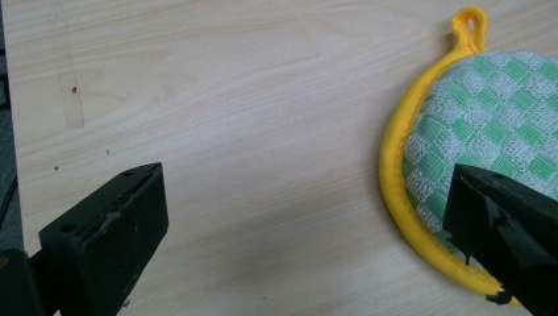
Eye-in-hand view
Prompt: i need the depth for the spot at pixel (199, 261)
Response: 5.5in

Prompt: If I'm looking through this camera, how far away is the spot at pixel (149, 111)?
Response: 6.2in

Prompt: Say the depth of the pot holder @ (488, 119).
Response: 5.2in

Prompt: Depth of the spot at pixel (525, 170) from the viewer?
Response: 4.9in

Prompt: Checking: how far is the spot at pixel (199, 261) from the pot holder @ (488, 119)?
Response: 6.0in

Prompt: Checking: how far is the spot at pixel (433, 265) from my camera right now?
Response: 5.4in

